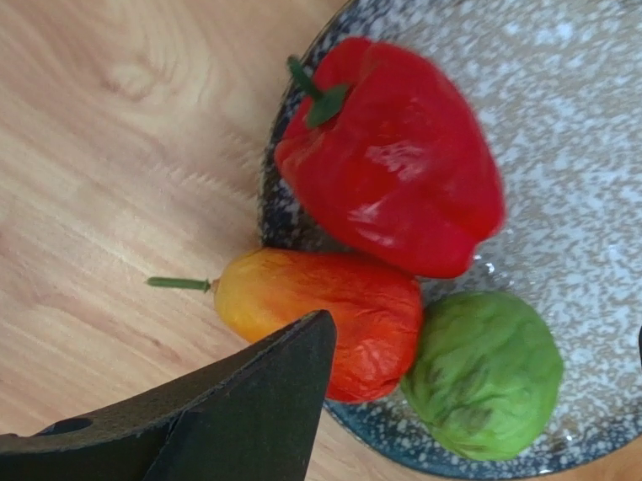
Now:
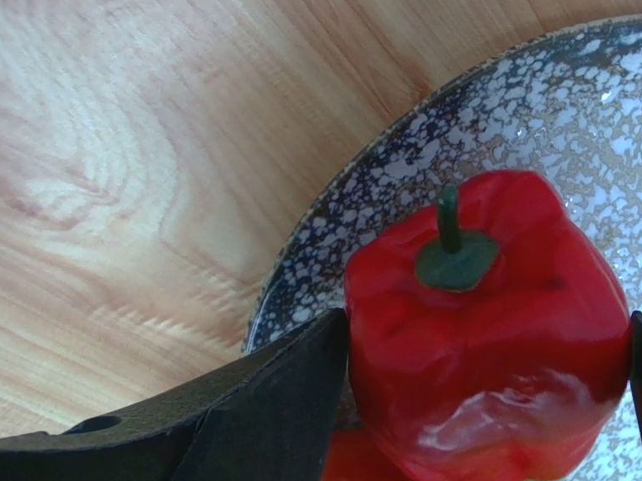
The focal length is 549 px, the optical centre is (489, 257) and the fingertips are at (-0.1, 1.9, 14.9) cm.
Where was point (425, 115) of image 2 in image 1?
out of view
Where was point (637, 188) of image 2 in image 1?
[530, 61]
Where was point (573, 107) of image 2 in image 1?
out of view
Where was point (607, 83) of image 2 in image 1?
out of view
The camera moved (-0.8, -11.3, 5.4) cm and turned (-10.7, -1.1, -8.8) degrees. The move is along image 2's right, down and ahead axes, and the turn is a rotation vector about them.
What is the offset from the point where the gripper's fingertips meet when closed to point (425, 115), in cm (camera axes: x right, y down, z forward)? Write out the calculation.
Same point in image 1: out of view, so can't triangulate
Depth ≈ 14.2 cm
Right of the camera = (x - centre x) · depth / focal length = (425 - 489) · 14.2 / 549 = -1.7 cm
Down from the camera = (y - centre y) · depth / focal length = (115 - 257) · 14.2 / 549 = -3.7 cm
Offset = (right, down, depth) - fingertips = (-1.7, -3.7, 14.2) - (-0.1, 1.9, 14.9) = (-1.6, -5.6, -0.7) cm
If I closed now, would that point be between the fingertips? no
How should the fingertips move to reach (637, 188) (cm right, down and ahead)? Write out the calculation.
Same point in image 1: (530, 61)
Lens distortion: small
With the camera's turn undone = (530, 61) rotated by (10.7, 1.1, 8.8) degrees = (585, -54)
Parallax in y = -54 - 188 = -242 px
Pixels from centre = -54 - 257 = -311 px
Depth = (focal length · move down - pixels from centre · move ahead) / parallax = (549 · (-11.3) - (-311) · 5.4) / (-242) = (-6203.7 - (-1679.4)) / (-242) = -4524.3 / (-242) = 18.7 cm
Right of the camera = (x - centre x) · depth / focal length = (637 - 489) · 18.7 / 549 = 5.0 cm
Down from the camera = (y - centre y) · depth / focal length = (188 - 257) · 18.7 / 549 = -2.4 cm
Offset = (right, down, depth) - fingertips = (5.0, -2.4, 18.7) - (-0.1, 1.9, 14.9) = (5.1, -4.3, 3.8) cm
If I closed now, would that point be between the fingertips? no
